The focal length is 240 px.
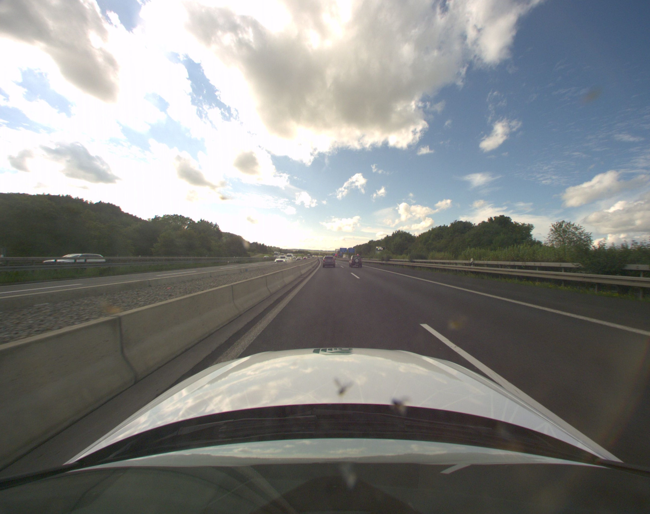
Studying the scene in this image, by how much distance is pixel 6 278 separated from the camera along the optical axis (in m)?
14.6

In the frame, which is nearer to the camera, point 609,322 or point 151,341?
point 151,341

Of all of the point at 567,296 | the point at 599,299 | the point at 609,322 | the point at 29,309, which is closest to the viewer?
the point at 29,309

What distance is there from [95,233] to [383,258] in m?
50.2

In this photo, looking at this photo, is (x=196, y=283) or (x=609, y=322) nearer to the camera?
(x=609, y=322)

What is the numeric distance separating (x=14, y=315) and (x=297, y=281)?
12326 mm

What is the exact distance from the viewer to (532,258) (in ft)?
42.0

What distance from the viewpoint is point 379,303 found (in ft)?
25.5

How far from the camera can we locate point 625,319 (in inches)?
215

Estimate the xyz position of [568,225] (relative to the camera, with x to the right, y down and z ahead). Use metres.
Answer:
(52.71, -6.49, 53.66)

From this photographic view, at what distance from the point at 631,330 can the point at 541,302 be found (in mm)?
2881

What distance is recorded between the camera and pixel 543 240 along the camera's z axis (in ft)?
178

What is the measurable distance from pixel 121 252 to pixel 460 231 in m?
83.1

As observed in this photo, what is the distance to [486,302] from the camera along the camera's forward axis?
7692mm

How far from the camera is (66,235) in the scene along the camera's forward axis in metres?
37.9

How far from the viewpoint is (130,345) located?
3.19 metres

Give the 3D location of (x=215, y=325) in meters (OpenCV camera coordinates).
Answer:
(-2.46, 1.48, 5.24)

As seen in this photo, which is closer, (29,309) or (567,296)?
(29,309)

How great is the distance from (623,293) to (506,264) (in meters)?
5.65

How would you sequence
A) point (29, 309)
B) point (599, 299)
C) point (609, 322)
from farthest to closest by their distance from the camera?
point (599, 299) → point (609, 322) → point (29, 309)

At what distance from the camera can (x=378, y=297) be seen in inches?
360

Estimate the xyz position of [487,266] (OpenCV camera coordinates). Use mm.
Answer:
(10524, 725, 16165)

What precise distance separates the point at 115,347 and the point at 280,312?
13.6 ft
